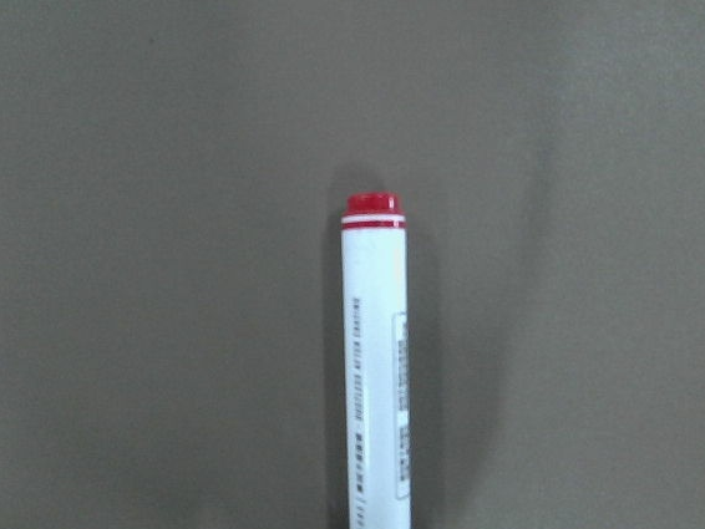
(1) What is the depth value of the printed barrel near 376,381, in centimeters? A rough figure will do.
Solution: About 13 cm.
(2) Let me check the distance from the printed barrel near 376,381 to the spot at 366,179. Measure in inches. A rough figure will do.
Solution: About 2 in.
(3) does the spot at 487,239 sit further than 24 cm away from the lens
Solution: No.
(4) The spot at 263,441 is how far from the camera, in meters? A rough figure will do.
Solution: About 0.15 m.
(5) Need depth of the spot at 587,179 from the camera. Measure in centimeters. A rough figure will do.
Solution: About 15 cm.
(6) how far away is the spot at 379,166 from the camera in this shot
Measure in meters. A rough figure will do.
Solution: About 0.15 m.
